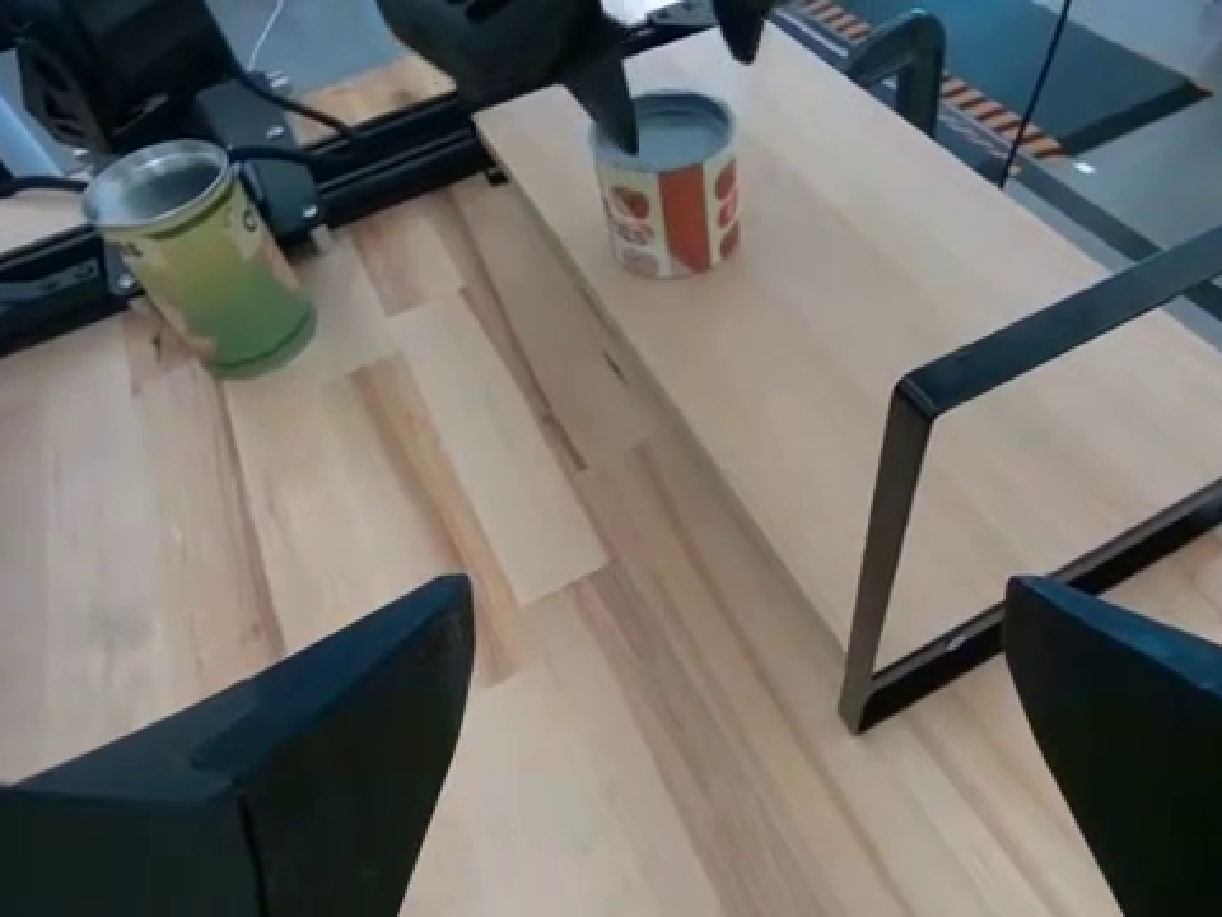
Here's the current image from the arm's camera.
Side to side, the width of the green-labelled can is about 0.063 metres.
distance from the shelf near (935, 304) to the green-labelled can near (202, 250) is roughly 0.335 metres
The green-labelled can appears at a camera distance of 0.383 metres.
